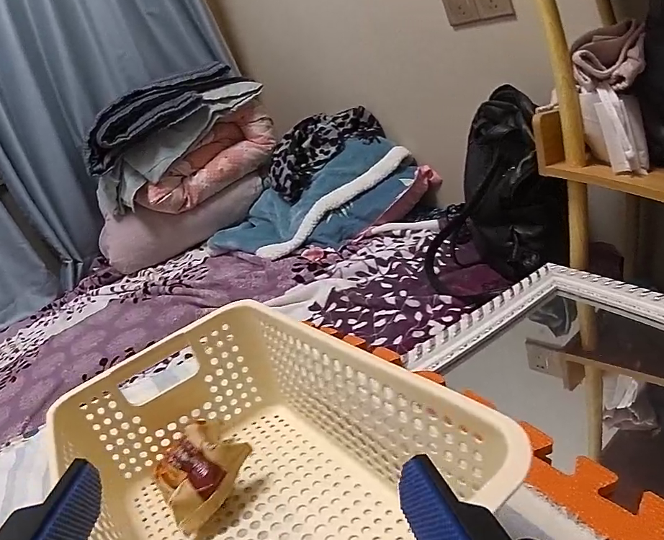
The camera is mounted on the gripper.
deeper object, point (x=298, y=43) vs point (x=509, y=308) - point (x=298, y=43)
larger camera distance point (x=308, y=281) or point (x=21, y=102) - point (x=21, y=102)
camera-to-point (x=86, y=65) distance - 1.367 metres
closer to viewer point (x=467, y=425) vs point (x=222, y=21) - point (x=467, y=425)
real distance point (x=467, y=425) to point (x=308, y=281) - 0.699 metres
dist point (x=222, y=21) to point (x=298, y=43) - 0.548 metres
